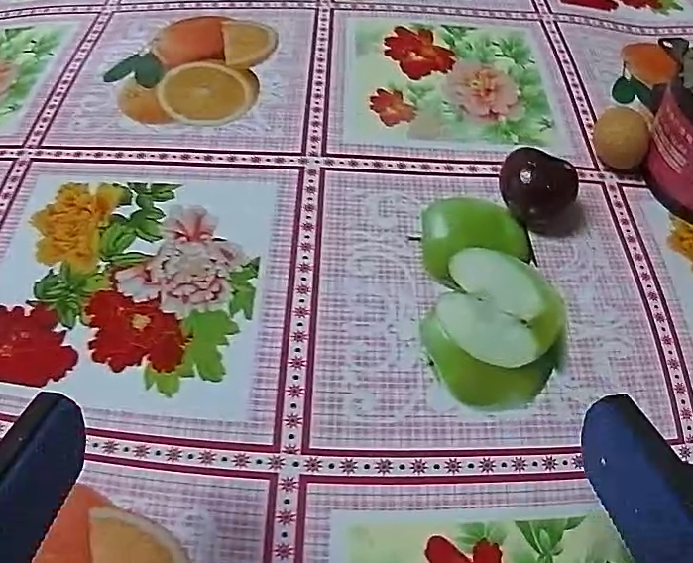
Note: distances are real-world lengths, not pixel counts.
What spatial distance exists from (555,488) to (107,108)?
0.23m

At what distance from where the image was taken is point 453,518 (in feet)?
0.50

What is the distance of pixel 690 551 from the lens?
0.07 meters

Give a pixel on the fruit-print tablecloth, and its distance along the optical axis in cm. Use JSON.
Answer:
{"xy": [315, 96], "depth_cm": 25.8}

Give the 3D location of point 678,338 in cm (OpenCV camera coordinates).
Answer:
(11.5, 2.2, 18.9)

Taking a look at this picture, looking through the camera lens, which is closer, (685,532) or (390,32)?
(685,532)

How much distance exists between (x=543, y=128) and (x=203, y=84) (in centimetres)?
15.3

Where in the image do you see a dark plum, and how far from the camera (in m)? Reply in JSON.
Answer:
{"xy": [538, 188], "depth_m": 0.204}

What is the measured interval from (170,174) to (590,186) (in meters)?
0.17

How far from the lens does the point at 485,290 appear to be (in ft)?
0.65

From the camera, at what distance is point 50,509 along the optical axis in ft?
0.30

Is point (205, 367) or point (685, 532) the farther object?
point (205, 367)

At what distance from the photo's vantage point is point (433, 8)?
0.31 meters

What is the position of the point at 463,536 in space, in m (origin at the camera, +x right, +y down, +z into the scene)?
(0.031, 0.067, 0.148)

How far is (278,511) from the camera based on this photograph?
0.15m

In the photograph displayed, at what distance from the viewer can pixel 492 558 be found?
0.14 meters

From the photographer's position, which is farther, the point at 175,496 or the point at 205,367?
the point at 205,367

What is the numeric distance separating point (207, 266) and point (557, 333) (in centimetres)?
11.7

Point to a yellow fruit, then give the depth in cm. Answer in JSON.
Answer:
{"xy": [623, 136], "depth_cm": 22.6}

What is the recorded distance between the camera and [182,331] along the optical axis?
0.606ft
